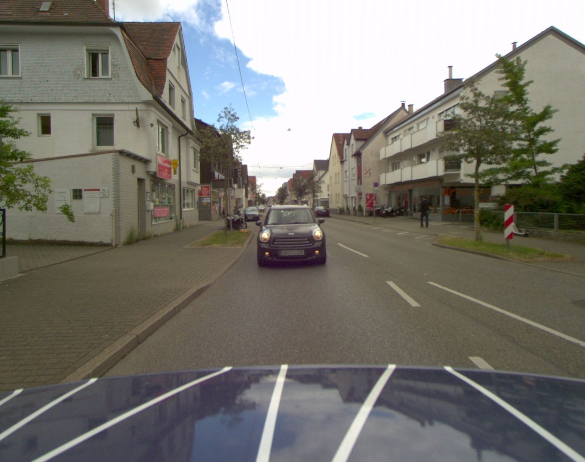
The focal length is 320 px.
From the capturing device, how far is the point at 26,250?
11.0 metres

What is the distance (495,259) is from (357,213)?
29.0m

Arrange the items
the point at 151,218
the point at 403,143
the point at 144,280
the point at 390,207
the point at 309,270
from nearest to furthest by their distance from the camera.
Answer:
1. the point at 144,280
2. the point at 309,270
3. the point at 151,218
4. the point at 403,143
5. the point at 390,207

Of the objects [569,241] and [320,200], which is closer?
[569,241]

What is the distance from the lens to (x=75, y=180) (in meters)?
11.1

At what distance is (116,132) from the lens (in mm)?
13266

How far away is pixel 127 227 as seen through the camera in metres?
11.8

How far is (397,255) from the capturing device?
10.4 m

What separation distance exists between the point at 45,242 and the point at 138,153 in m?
4.85

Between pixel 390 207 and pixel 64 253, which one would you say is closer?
pixel 64 253

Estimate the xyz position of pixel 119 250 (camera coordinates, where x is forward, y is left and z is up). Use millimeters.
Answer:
(11156, 6120, -666)

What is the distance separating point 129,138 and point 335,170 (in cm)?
3796

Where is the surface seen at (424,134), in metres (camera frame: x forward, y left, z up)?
(24.38, -10.19, 7.46)

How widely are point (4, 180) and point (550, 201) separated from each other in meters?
19.5

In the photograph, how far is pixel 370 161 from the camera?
115 ft

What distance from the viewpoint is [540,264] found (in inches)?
341

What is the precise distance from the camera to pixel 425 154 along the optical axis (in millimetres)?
28375

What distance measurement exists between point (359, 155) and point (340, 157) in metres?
7.75

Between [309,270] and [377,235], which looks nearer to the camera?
[309,270]

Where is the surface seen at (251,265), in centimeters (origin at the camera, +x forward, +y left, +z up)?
(904, 118, -95)

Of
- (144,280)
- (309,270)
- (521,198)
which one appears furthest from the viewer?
(521,198)

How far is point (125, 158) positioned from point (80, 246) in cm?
354

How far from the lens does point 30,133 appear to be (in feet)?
42.3
